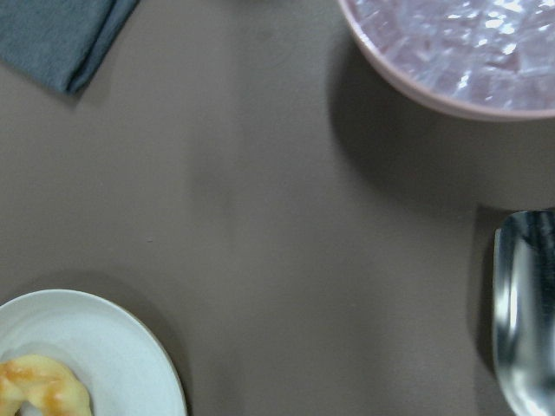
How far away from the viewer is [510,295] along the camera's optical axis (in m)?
0.255

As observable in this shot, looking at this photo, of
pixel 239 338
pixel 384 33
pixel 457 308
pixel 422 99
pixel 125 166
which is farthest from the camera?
pixel 125 166

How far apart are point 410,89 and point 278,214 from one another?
13.8cm

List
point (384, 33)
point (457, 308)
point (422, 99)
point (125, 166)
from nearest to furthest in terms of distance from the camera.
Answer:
point (422, 99) < point (384, 33) < point (457, 308) < point (125, 166)

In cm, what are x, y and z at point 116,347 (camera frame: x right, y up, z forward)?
(-12.8, -11.2, 31.7)

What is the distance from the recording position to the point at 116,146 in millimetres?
332

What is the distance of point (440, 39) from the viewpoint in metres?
0.234

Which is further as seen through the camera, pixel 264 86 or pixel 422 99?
pixel 264 86

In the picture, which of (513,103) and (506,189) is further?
(506,189)

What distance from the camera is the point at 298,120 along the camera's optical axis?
1.019 feet

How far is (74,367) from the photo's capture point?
324mm

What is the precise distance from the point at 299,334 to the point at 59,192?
0.231 m

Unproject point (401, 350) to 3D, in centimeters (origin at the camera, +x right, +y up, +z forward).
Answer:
(8.8, -10.4, 28.8)

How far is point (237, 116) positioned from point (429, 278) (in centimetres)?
19.0

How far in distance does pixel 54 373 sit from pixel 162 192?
0.165m

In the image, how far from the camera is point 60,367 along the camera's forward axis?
320mm

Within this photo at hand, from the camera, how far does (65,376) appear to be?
31.5 cm

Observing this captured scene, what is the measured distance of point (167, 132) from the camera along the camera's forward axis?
1.069 ft

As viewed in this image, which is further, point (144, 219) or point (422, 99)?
point (144, 219)

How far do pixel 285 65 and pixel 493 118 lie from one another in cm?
16.2

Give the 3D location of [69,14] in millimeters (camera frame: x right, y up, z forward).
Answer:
(-176, 162, 337)

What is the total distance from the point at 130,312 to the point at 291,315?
130 millimetres

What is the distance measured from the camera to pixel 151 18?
0.335 metres
